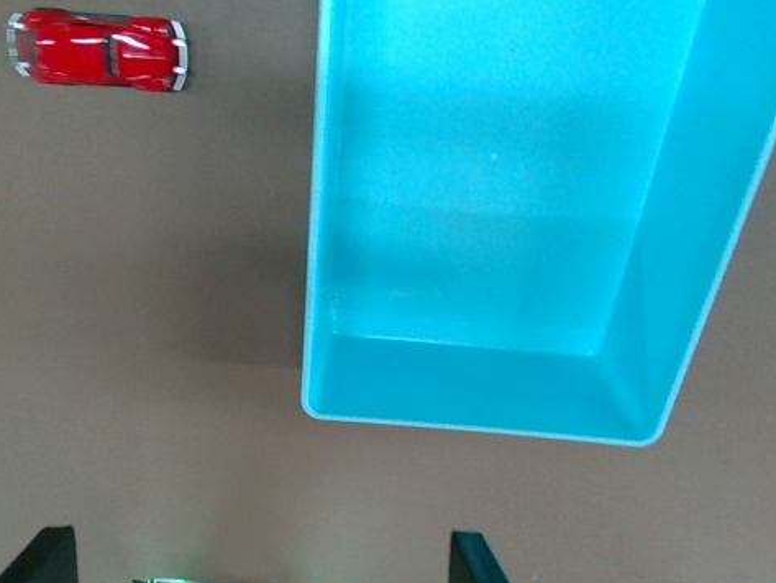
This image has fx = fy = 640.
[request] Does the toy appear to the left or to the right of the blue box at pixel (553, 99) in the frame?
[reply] left
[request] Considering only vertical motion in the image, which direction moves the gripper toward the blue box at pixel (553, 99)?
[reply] up
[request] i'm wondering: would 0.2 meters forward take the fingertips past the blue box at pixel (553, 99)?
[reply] no
